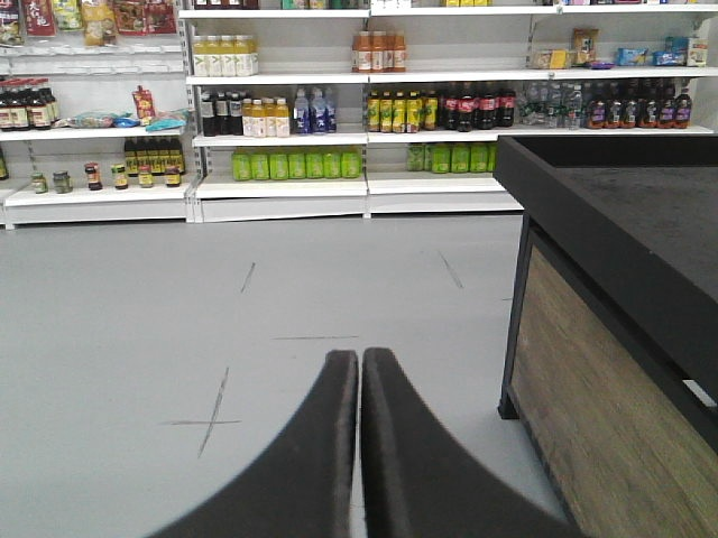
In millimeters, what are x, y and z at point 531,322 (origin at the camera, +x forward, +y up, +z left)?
(1277, -162, -399)

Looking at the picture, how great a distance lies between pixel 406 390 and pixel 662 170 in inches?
53.43

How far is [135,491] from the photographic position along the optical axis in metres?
1.28

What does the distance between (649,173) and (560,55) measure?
1.80 m

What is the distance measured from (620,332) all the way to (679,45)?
2.69 m

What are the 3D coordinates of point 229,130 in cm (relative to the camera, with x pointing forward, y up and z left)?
(289.1, 63.0, 65.9)

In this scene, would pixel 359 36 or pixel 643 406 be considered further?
pixel 359 36

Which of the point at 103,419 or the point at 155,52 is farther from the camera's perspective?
the point at 155,52

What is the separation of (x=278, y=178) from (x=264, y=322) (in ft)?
4.05

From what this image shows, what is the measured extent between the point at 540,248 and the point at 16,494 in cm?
129.7

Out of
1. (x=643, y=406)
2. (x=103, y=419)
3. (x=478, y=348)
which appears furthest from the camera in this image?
(x=478, y=348)

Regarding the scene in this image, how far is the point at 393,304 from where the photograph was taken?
2.07 meters

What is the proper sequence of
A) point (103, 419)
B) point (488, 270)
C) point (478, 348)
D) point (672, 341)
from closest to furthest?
point (672, 341), point (103, 419), point (478, 348), point (488, 270)

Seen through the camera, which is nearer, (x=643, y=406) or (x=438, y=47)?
(x=643, y=406)

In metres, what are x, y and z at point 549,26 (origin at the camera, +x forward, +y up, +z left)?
(2.947, 1.189, -1.012)

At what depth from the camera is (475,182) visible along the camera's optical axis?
2.98 meters

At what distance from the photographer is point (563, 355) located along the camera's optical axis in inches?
43.36

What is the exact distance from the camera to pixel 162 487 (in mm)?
1290

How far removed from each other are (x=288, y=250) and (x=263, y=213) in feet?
1.45

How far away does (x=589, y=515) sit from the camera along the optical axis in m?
0.99

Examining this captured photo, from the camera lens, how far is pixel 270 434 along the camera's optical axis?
144.7cm

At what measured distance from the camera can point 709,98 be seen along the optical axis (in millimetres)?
3000

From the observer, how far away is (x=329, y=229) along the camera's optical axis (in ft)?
9.13
